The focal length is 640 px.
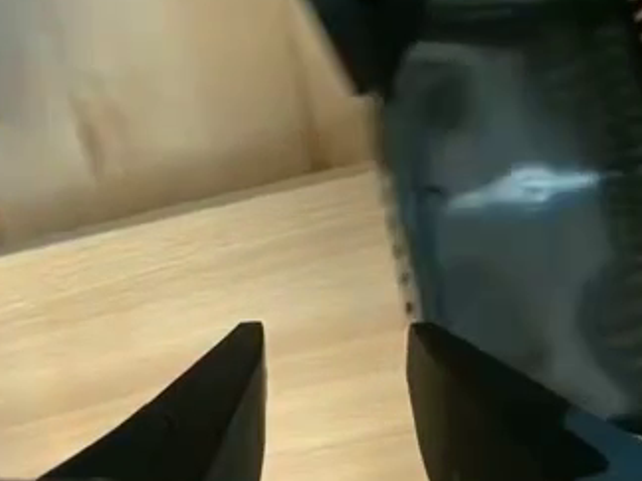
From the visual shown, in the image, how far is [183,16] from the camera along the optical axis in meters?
0.243

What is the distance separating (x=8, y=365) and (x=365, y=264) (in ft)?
0.443

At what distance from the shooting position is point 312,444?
0.850 ft

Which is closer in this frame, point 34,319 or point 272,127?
point 34,319

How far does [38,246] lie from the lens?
0.720 feet

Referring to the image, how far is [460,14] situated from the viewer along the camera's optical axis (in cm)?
20.7

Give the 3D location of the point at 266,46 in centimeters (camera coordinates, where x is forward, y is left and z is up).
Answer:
(25.1, 2.2, 7.6)

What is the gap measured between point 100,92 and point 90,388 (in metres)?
0.114

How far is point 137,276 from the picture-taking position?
8.91 inches

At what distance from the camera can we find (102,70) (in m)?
0.245

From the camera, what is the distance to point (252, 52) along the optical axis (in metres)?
0.251

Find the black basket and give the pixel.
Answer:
[609, 171]

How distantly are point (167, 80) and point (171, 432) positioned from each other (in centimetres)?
20.6

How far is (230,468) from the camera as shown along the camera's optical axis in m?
0.070

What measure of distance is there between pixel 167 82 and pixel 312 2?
0.438 feet

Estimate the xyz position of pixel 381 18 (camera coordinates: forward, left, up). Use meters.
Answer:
(0.135, -0.012, 0.046)

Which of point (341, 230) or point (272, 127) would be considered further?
point (272, 127)
